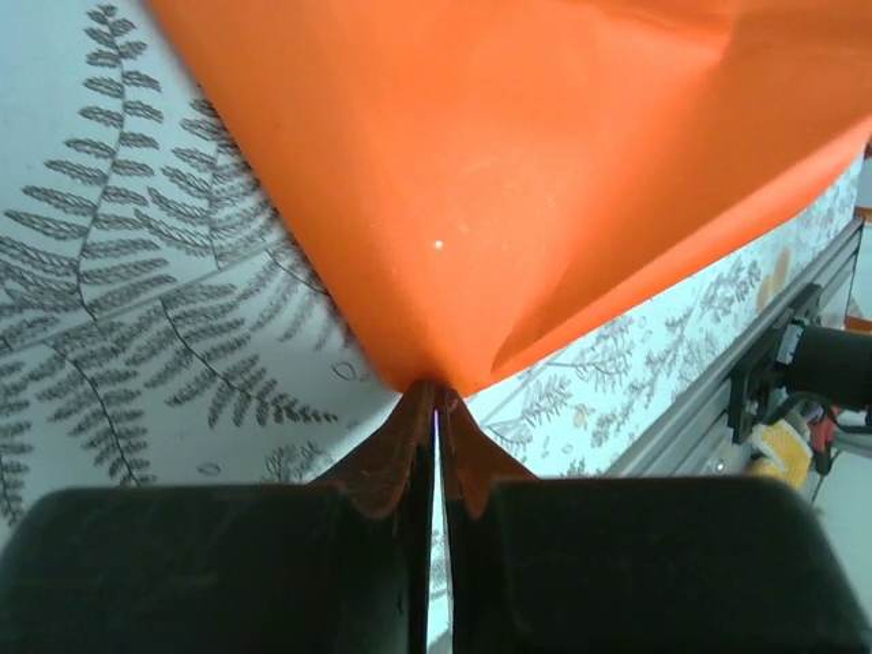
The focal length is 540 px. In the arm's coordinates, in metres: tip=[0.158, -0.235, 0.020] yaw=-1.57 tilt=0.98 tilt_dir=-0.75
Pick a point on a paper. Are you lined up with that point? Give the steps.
Paper: pixel (545, 177)
Where the gripper would land if lowered straight down: (405, 385)
Error right in the picture ~ 0.045 m
Error up in the picture ~ 0.060 m
Picture right, in the arm's axes = (cos(yaw), sin(yaw)) = (cos(-1.57), sin(-1.57)) = (0.001, -1.000)
Picture up, in the arm's axes = (-sin(yaw), cos(yaw)) = (1.000, 0.001)
Move = error right * picture right + error up * picture up = 0.045 * (0.001, -1.000) + 0.060 * (1.000, 0.001) = (0.060, -0.045) m
New position = tip + move = (0.158, -0.235) + (0.060, -0.045) = (0.218, -0.280) m
Distance to move = sqrt(0.060**2 + (-0.045)**2) = 0.075 m
Lined up (within 0.02 m)? 0.075 >= 0.02, so no
